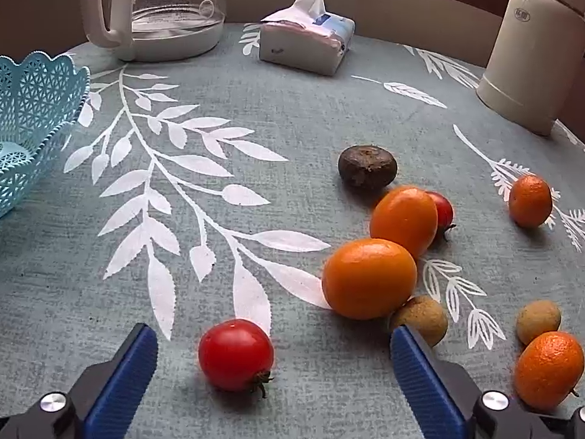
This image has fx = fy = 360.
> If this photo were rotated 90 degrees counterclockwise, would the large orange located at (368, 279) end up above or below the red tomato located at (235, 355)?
above
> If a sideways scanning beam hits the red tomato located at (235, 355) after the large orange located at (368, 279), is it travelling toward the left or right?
left
